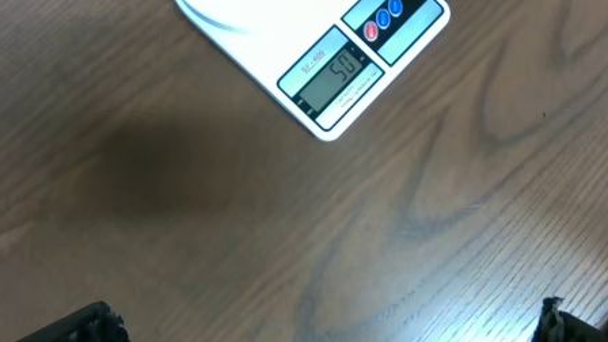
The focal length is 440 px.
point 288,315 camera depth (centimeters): 32.8
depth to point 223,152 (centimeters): 35.4
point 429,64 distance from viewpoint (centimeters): 35.9
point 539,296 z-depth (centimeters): 32.1
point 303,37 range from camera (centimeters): 34.4
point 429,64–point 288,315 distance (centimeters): 22.9
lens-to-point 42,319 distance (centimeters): 33.8
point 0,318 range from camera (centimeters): 33.9
